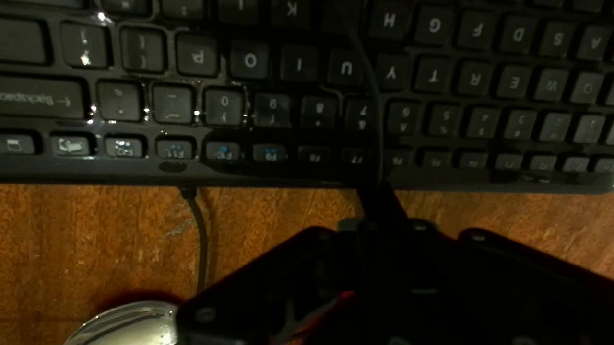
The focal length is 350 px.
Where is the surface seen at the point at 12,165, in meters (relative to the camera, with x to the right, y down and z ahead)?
(-0.114, -0.003, 0.136)

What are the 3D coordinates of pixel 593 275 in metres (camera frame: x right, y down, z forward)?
(0.080, 0.029, 0.100)

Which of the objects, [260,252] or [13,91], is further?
[260,252]

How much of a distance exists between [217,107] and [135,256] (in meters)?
0.104

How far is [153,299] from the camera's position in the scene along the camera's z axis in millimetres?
204

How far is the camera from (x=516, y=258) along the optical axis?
0.108 meters

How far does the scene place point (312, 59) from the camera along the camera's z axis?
0.136 m

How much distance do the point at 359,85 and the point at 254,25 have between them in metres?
0.047

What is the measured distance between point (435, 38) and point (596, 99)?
90 millimetres

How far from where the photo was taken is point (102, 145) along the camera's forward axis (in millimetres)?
138

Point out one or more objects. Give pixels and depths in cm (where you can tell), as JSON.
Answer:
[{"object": "black cable", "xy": [380, 129]}, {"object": "keyboard", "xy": [223, 106], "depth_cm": 13.8}]

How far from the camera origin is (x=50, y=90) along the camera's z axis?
4.94 inches

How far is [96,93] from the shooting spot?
0.424ft

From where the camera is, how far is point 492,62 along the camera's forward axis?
0.495 feet

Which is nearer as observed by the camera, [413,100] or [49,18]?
[49,18]

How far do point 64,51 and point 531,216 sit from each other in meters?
0.254

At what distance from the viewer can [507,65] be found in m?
0.150

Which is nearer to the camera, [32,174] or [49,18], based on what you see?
[49,18]
